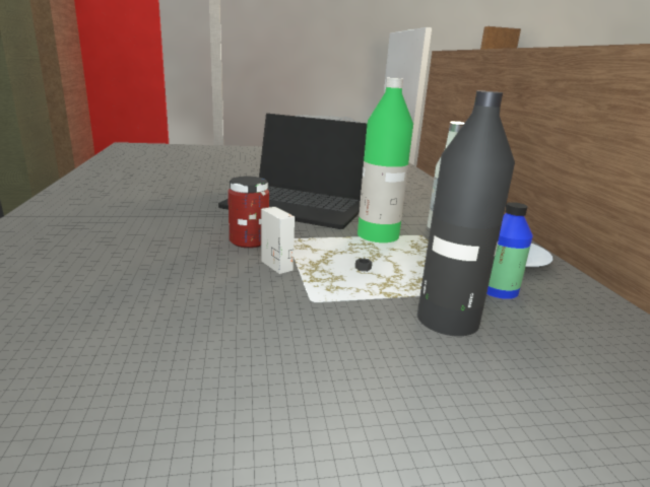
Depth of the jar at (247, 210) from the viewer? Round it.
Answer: 81 cm.
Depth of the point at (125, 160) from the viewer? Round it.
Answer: 146 cm.
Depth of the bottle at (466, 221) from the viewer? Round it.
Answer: 55 cm.
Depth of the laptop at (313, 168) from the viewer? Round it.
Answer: 118 cm.
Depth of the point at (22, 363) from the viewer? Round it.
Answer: 50 cm.
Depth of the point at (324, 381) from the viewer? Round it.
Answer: 51 cm.
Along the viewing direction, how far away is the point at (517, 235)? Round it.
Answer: 68 cm.
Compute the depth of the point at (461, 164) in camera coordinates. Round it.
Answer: 53 cm.
